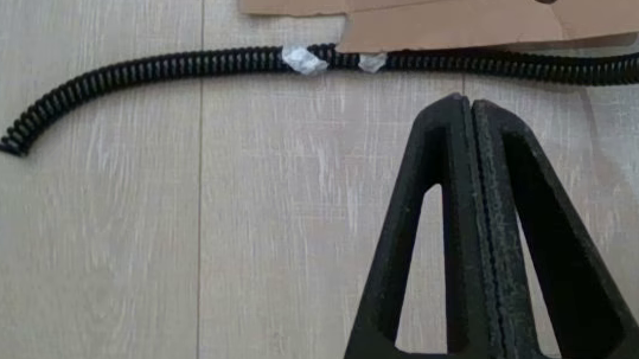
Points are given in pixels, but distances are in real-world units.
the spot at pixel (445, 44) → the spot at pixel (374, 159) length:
10.7 cm
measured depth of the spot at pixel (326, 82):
60.9 cm
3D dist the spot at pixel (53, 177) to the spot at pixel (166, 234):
10.0 cm
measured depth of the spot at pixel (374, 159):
60.7 cm
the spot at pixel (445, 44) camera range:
56.6 cm
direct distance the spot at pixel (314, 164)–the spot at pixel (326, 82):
6.5 cm
